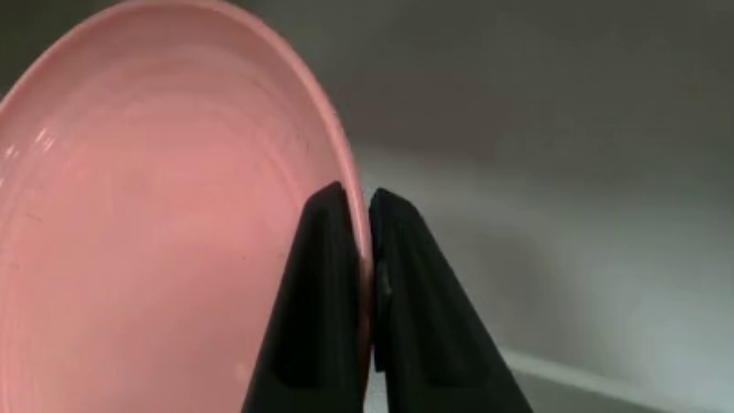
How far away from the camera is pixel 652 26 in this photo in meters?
0.289

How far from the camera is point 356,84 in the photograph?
305mm

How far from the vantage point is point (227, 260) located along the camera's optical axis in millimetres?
150

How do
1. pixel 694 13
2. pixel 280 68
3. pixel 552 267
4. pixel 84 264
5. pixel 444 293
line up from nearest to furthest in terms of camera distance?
pixel 444 293 < pixel 280 68 < pixel 84 264 < pixel 552 267 < pixel 694 13

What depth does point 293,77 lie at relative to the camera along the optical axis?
125 millimetres

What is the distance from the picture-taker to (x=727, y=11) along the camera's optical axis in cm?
28.4

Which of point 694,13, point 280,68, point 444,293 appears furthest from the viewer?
point 694,13

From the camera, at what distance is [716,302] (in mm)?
213

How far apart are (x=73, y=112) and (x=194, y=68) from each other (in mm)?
44

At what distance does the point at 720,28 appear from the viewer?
28.0cm

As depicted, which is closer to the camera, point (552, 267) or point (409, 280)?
point (409, 280)

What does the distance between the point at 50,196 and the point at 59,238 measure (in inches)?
0.52

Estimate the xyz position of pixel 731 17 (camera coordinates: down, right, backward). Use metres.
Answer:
(-0.085, 0.162, -0.283)

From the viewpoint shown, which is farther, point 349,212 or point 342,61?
point 342,61

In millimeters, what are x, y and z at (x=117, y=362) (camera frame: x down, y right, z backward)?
(44, -71, -162)

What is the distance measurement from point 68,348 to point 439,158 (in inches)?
6.64

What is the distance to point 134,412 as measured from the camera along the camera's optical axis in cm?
15.6

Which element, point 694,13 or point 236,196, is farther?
point 694,13

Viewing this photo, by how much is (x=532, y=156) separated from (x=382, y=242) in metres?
0.168

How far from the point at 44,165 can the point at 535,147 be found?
191mm

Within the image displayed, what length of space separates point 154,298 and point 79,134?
0.177 ft

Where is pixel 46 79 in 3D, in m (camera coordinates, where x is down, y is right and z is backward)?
(-0.036, -0.092, -0.163)

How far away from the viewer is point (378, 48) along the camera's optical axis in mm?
316
